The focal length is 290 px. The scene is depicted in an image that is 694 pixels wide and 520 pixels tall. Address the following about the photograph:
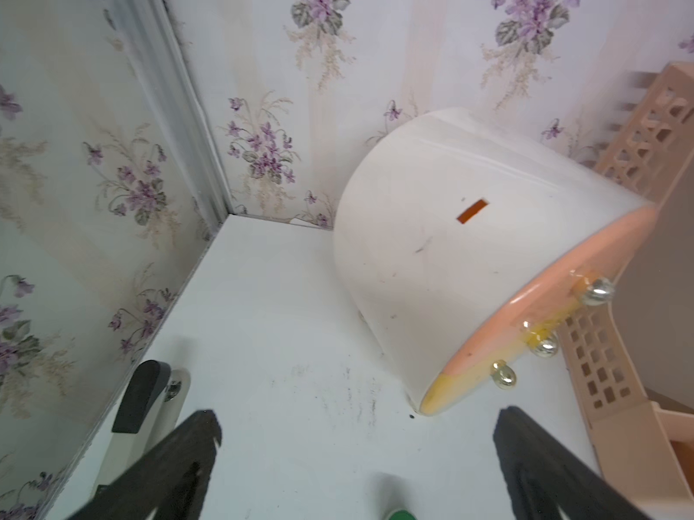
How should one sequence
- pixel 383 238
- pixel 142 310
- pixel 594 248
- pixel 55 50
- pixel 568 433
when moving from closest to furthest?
pixel 594 248
pixel 383 238
pixel 55 50
pixel 568 433
pixel 142 310

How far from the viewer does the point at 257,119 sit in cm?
44.3

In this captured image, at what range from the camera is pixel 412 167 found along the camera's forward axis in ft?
0.70

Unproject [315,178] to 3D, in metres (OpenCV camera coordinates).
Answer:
(-0.051, -0.129, 0.493)

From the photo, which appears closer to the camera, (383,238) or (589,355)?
(383,238)

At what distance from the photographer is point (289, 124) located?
43.9cm

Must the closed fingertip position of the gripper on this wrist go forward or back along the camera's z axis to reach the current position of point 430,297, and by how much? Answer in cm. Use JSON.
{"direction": "forward", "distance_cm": 9.3}

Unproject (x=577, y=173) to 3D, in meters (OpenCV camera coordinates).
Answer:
(0.164, -0.057, 0.200)

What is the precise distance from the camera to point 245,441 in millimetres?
325

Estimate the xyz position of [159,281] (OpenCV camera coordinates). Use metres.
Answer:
(-0.285, 0.031, 0.460)

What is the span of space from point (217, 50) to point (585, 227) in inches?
17.53

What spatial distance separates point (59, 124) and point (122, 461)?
1.011 ft

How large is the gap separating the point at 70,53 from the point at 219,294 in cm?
29.0

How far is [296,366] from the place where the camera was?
375mm

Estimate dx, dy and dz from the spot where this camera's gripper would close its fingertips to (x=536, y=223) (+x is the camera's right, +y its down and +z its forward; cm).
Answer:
(10.9, -7.0, 7.4)

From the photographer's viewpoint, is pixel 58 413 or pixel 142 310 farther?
pixel 142 310

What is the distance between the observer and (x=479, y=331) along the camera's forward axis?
16.5 cm

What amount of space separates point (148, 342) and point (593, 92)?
673mm

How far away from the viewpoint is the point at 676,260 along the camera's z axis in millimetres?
287

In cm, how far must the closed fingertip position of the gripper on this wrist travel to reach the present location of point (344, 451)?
26.6

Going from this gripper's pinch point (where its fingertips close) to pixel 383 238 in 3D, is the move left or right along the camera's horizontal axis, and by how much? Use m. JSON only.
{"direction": "right", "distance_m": 0.023}

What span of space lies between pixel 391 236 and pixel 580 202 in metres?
0.12

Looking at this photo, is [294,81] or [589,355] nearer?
[589,355]

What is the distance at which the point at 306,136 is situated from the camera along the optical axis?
44.6cm

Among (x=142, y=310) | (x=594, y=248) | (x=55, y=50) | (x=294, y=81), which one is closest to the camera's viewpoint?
(x=594, y=248)

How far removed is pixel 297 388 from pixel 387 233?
23.8 centimetres

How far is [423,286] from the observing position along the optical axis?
0.629 ft
